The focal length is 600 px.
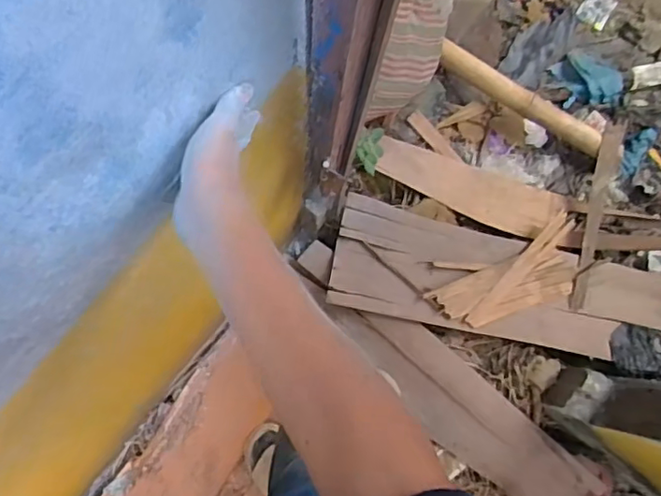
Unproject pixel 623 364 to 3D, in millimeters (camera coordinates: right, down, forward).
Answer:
(642, 255, 1313)

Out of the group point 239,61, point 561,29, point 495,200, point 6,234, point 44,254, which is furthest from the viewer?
point 561,29

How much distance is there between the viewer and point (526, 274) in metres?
1.346

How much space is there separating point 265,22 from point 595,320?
1142 millimetres

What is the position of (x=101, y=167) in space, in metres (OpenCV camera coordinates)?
(-0.153, -0.053, 0.397)

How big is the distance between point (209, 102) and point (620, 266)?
1.350m

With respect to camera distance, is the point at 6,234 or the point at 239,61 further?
the point at 239,61

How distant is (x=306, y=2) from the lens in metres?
0.498

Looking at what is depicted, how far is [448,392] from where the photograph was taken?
124.8 centimetres

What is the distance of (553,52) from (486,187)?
44.0 cm

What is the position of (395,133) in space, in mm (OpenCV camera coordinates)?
(157, -279, 1454)

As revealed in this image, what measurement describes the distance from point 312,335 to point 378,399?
60mm

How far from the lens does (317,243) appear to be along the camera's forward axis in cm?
133.7

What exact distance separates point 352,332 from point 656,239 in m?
0.790

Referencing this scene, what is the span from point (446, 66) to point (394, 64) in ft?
1.047

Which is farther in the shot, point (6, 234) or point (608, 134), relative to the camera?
point (608, 134)

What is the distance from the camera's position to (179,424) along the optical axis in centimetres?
128.2

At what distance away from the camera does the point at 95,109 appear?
34.4 centimetres

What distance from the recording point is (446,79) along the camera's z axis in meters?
1.555

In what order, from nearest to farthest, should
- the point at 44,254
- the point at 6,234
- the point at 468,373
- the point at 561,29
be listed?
the point at 6,234 < the point at 44,254 < the point at 468,373 < the point at 561,29

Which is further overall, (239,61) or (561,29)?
(561,29)

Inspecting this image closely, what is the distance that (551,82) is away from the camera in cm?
160.4

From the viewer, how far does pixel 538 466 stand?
1243 millimetres
